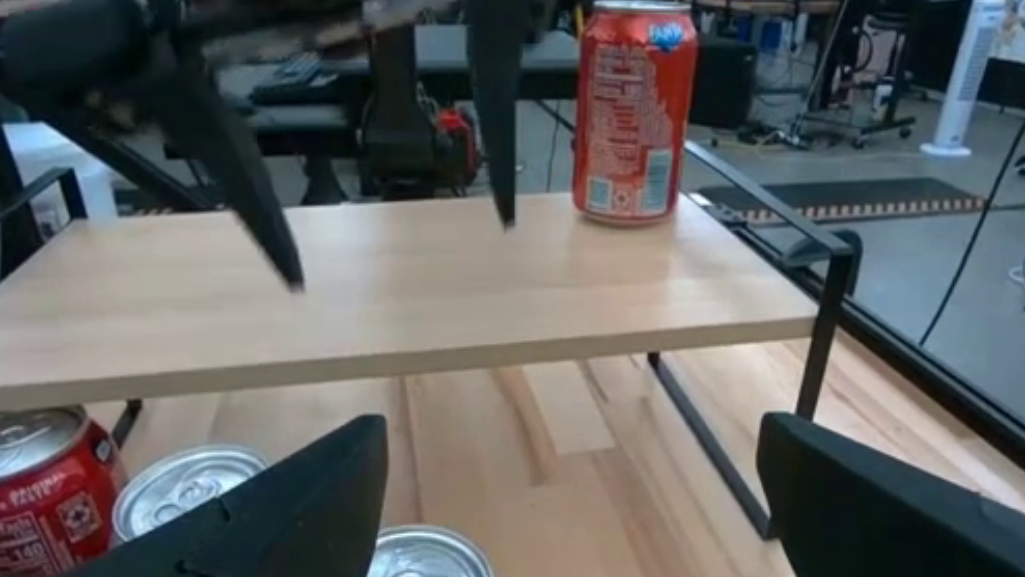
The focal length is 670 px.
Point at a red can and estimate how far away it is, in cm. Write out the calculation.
Pixel: (638, 113)
Endpoints: (623, 224), (643, 3)
Span in the image = sqrt((643 - 623)^2 + (224 - 3)^2) = 222 px
Actual span ≈ 12.1 cm
Depth = focal length * actual span / span in the image = 670 * 12.1 / 222 = 36.5 cm
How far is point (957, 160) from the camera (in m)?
3.997
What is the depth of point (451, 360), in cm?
29.3
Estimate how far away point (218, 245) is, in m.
0.384
